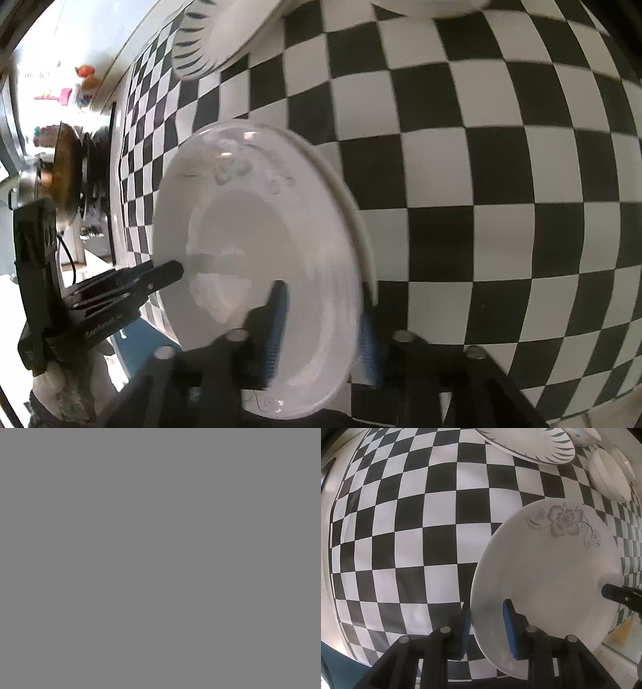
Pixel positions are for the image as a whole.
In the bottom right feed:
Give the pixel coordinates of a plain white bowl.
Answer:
(607, 474)

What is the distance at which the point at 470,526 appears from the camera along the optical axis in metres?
0.16

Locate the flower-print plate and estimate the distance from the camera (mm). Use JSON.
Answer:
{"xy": [549, 576], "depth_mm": 148}

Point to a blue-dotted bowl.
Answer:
(575, 430)

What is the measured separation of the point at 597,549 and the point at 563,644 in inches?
6.00

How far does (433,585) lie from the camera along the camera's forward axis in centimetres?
15.8

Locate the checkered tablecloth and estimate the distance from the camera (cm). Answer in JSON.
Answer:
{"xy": [413, 522], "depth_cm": 15.4}

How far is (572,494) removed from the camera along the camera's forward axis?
177mm

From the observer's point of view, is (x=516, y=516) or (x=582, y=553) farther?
(x=582, y=553)

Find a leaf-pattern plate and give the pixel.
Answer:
[523, 436]

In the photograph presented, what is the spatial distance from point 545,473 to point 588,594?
0.642ft

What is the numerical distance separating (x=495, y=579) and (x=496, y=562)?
0.050 ft

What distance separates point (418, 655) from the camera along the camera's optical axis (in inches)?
2.42

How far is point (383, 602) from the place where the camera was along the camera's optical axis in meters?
0.15

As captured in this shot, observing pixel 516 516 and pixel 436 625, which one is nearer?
pixel 516 516

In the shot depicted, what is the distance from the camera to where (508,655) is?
0.12m

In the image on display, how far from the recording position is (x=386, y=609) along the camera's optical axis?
0.492 ft

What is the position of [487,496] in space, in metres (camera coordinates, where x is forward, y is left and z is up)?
(0.163, -0.007, 0.078)

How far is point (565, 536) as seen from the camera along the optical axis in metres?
0.14

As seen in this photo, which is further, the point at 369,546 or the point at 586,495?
the point at 586,495

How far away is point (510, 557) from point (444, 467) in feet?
0.49

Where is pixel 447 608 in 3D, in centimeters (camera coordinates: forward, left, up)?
(16.0, 4.3, -6.1)
